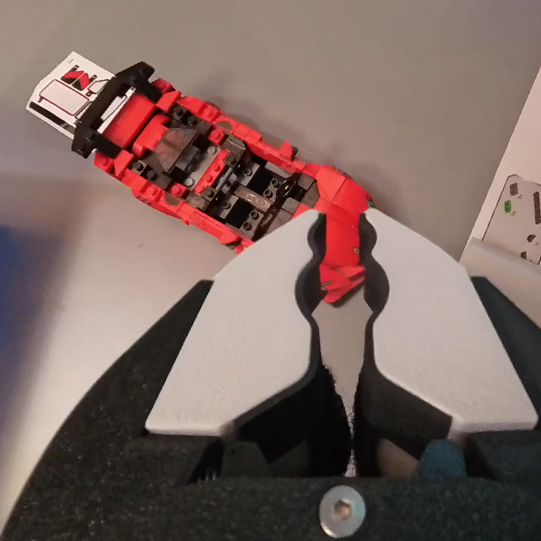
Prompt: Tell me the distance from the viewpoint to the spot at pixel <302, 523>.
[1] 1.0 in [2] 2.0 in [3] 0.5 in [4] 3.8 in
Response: [2]

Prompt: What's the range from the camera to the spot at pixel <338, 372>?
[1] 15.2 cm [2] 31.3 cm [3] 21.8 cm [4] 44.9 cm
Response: [3]

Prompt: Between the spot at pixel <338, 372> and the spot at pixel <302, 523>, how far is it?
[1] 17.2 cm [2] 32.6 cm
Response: [1]

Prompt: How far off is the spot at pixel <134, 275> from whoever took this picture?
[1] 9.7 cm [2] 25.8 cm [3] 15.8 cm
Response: [2]

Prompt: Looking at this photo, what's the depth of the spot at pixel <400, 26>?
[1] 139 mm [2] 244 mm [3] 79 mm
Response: [2]

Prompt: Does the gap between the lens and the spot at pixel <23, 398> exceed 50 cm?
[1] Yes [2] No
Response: [2]

